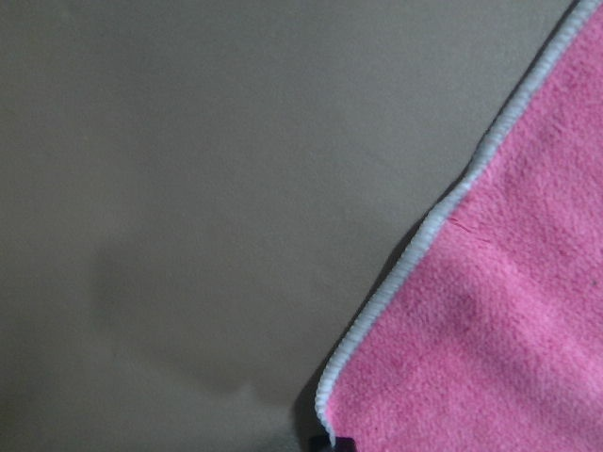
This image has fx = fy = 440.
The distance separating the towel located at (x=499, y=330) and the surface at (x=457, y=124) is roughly 78 mm.
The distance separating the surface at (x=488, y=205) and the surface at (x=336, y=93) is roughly 69 mm.
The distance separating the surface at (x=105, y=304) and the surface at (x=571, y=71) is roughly 193 mm.
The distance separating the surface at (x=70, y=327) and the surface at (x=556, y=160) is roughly 192 mm.
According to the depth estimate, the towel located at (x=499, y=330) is 162 mm from the camera.
